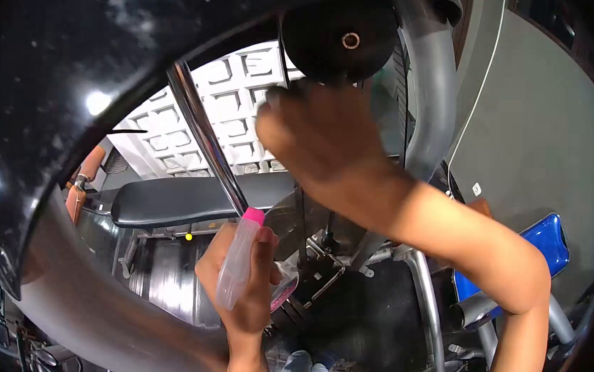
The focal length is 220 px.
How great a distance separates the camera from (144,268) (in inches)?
49.33

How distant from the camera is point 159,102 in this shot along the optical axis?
3.401ft

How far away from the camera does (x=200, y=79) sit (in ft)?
3.15

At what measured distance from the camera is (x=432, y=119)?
339 mm

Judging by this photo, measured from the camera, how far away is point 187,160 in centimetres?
146.6

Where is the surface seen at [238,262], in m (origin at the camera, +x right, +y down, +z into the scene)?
(-0.045, 0.060, 0.159)

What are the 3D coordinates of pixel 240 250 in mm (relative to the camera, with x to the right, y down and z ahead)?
(-44, 51, 163)

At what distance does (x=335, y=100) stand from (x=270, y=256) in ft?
0.41

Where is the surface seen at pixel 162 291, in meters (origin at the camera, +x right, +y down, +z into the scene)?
(-0.909, 0.733, 1.146)

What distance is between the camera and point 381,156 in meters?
0.13

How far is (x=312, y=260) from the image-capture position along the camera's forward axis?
0.74 metres

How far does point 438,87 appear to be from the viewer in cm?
29.1

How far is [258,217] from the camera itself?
0.18m
